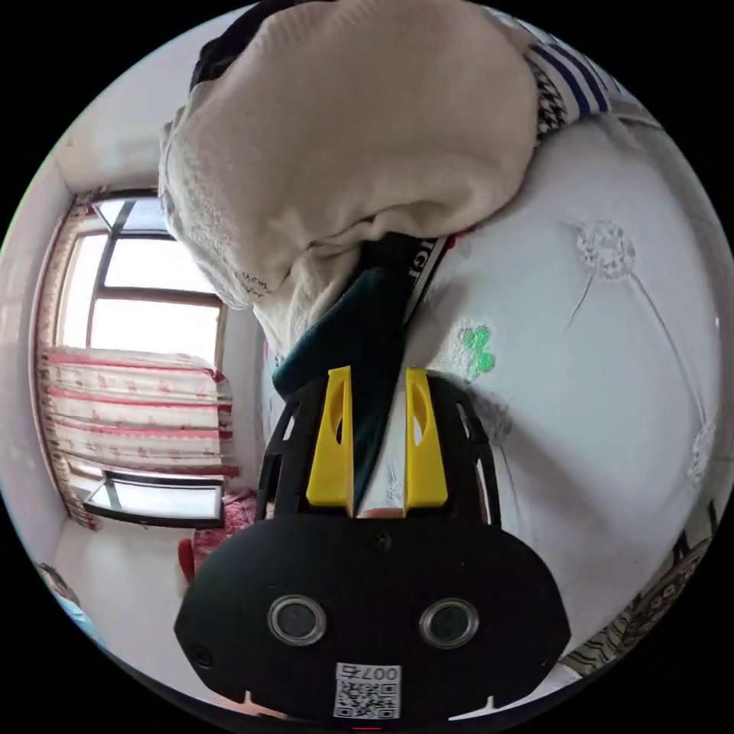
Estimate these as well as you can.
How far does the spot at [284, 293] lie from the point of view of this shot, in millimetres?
256
